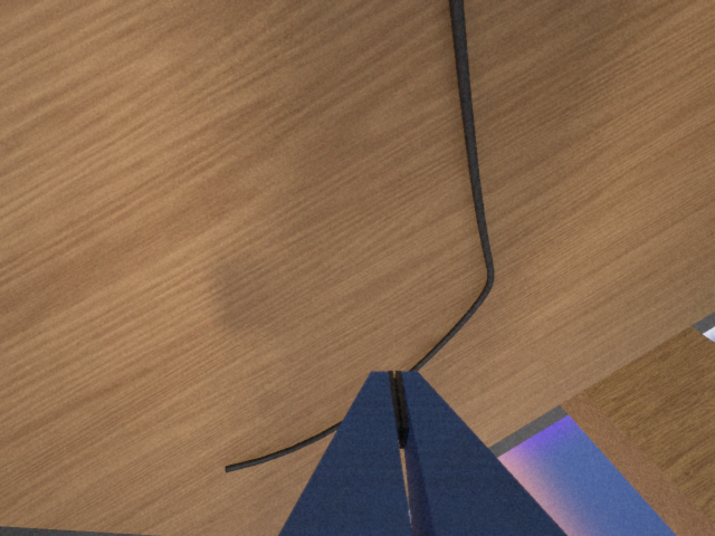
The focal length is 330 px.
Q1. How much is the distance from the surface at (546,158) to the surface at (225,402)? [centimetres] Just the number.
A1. 29.4

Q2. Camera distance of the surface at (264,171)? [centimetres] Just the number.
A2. 15.8

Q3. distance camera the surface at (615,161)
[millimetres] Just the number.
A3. 255

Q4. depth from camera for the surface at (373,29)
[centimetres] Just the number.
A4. 13.9

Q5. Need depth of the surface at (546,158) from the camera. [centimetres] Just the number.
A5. 22.4

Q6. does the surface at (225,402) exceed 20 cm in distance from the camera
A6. Yep.

